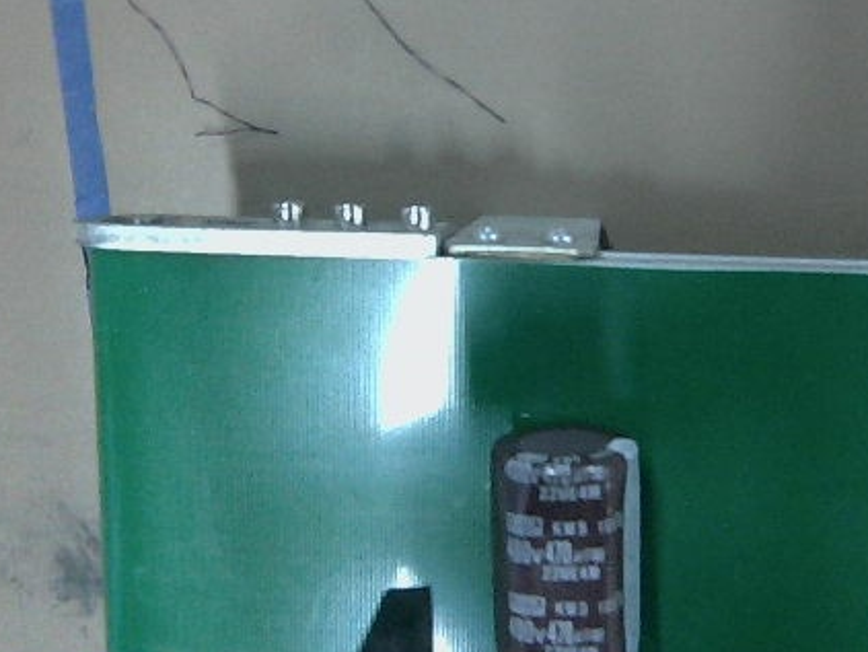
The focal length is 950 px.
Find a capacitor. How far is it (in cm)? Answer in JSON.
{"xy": [566, 535], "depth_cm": 19.9}
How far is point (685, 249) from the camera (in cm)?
27.2
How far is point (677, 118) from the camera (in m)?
0.27
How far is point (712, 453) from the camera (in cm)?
21.0
